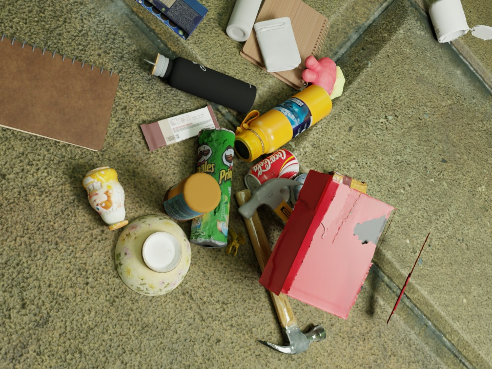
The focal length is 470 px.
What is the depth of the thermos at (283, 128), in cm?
98.7
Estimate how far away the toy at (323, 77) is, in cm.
105.6
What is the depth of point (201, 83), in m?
0.910
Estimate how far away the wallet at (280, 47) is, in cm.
102.7
